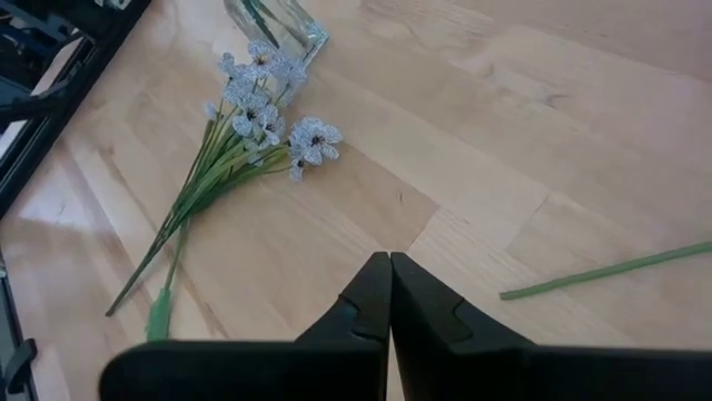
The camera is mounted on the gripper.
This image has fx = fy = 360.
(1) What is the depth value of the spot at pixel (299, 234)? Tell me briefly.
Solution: Approximately 29.7 cm.
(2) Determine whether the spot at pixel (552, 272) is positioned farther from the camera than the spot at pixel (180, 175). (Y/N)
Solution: N
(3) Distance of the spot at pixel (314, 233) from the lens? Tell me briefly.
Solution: Roughly 29.1 cm.
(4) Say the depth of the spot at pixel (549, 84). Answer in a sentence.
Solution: It's about 24.0 cm away.
